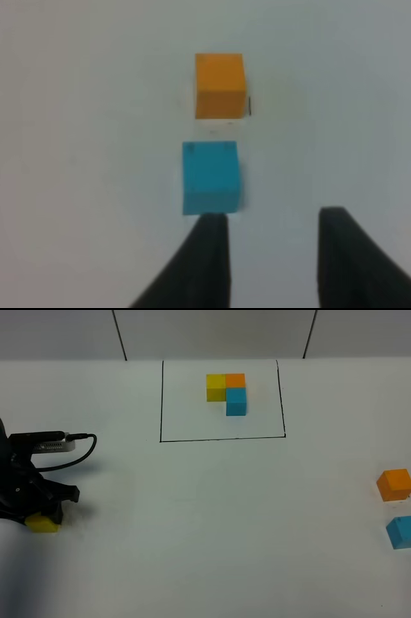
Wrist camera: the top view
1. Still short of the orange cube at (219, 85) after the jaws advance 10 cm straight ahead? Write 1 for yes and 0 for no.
1
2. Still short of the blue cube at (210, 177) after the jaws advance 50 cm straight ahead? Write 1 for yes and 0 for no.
0
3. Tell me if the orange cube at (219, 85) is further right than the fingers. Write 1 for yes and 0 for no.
0
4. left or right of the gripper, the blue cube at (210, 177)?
Left.
